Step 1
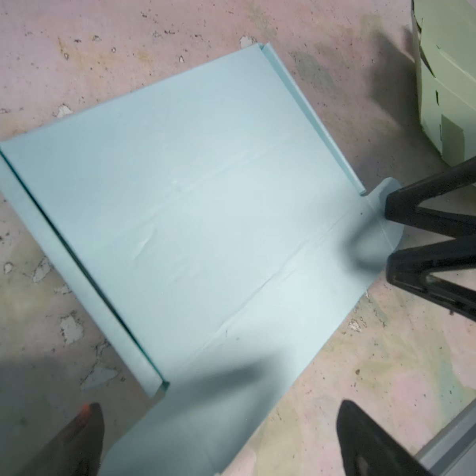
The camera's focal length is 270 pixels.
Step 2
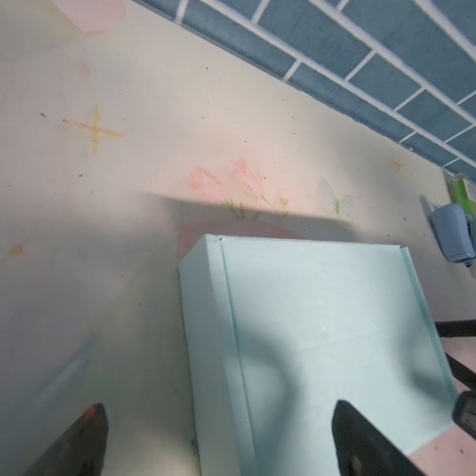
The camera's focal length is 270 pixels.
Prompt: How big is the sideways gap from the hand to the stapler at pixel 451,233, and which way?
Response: Something like 10.3 inches right.

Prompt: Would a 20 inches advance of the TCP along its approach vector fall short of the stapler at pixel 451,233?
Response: nope

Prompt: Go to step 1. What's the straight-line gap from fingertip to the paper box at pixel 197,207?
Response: Approximately 3.0 inches.

